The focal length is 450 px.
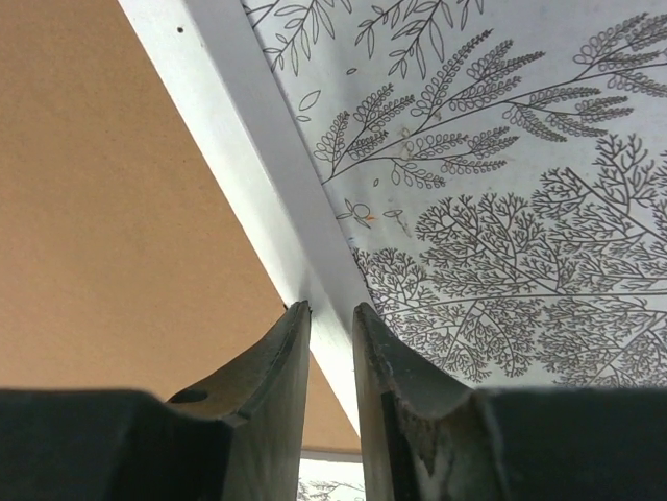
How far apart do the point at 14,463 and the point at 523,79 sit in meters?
0.125

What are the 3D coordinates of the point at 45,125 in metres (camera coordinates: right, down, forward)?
(-0.103, -0.044, 0.159)

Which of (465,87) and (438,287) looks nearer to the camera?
(465,87)

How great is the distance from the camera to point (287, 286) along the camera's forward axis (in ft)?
0.535

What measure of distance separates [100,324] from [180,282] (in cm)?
6.6

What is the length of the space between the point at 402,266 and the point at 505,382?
0.214 feet

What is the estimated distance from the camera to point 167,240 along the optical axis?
0.171 m

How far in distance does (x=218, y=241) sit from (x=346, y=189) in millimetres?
51

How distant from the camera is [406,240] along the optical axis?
0.505 ft

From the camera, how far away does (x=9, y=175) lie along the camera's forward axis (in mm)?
178

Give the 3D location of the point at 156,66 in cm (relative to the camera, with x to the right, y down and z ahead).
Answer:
(-5.2, -5.4, 13.2)

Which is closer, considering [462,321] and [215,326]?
[462,321]

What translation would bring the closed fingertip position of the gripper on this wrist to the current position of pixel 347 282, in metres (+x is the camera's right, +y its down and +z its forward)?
(0.006, -0.008, 0.017)

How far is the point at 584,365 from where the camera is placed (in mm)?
159

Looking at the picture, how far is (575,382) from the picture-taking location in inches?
6.47

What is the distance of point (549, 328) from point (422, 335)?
0.046m

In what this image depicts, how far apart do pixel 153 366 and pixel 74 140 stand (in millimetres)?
117

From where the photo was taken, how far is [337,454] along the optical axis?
21.9 centimetres

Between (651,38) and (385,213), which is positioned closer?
(651,38)

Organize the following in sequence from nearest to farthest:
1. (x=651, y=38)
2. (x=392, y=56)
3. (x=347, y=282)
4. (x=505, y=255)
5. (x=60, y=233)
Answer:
1. (x=651, y=38)
2. (x=392, y=56)
3. (x=505, y=255)
4. (x=347, y=282)
5. (x=60, y=233)

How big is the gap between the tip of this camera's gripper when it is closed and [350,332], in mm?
25

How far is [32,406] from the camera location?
3.3cm

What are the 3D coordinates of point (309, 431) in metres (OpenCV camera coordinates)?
(-0.012, 0.085, 0.211)

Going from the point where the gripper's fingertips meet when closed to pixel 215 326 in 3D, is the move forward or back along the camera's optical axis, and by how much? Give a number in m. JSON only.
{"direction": "forward", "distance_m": 0.042}

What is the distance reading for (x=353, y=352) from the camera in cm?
16.6

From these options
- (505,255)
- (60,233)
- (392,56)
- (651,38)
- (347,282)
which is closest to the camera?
(651,38)

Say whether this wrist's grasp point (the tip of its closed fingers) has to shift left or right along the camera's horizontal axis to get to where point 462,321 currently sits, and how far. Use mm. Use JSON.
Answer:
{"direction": "right", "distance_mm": 49}
